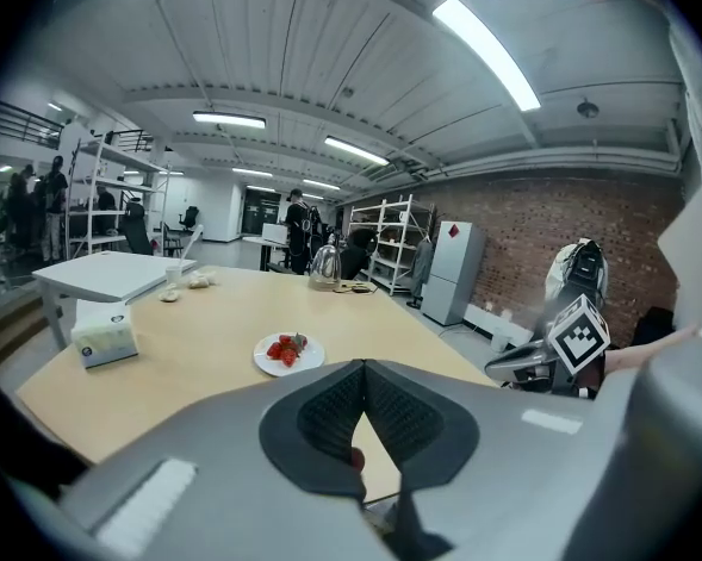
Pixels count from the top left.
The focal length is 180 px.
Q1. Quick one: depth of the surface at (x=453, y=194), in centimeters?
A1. 280 cm or so.

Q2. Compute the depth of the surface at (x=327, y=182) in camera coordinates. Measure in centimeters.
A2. Depth: 476 cm.

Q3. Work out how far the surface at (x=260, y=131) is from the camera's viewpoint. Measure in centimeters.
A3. Roughly 270 cm.

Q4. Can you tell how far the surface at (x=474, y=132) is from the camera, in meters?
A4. The camera is 1.74 m from the surface at (x=474, y=132).

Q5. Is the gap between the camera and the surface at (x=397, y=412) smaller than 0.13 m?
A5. Yes.

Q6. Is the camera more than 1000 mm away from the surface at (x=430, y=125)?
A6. Yes.

